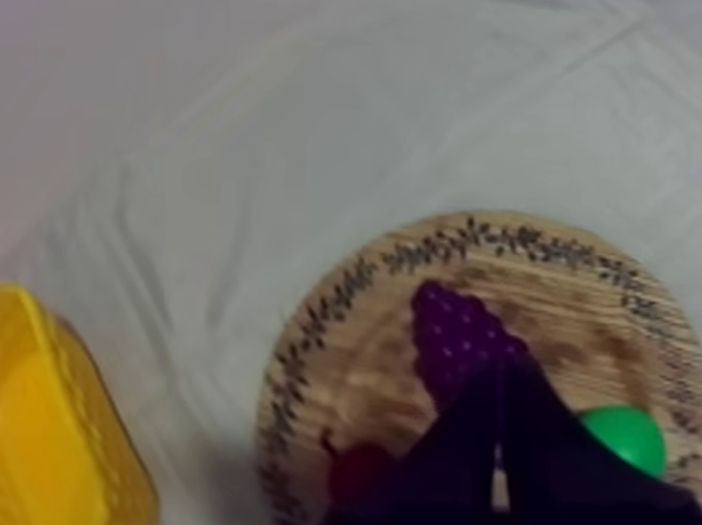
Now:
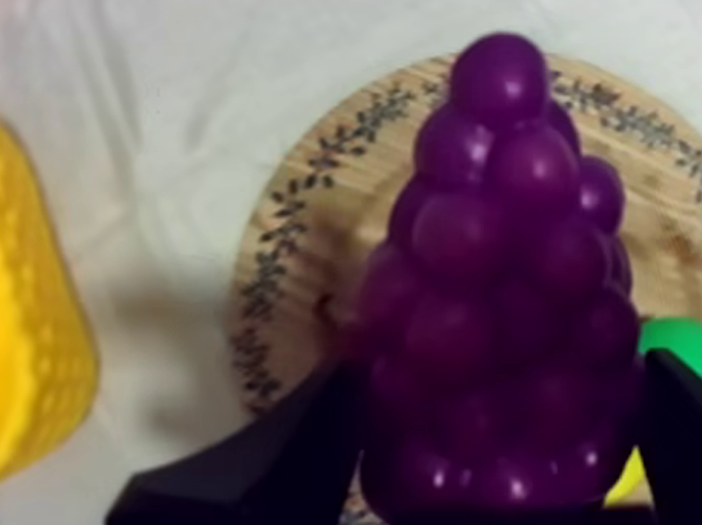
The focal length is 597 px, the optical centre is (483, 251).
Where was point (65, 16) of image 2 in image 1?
[95, 228]
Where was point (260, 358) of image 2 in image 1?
[282, 483]
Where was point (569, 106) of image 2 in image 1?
[500, 252]
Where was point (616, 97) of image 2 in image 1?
[539, 234]
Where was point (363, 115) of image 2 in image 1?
[339, 288]
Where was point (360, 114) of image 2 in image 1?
[336, 287]
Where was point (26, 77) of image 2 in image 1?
[72, 280]
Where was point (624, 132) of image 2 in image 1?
[550, 261]
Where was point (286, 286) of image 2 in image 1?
[297, 427]
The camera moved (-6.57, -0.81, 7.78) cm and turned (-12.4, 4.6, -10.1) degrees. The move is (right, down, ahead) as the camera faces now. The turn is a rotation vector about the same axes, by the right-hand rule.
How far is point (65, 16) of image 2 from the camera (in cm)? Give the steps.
In image 1: (95, 228)
Lens distortion: too large to triangulate
Estimated depth ≈ 32.0 cm
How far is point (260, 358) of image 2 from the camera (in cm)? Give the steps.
In image 1: (282, 483)
Lens distortion: too large to triangulate
Estimated depth ≈ 31.1 cm
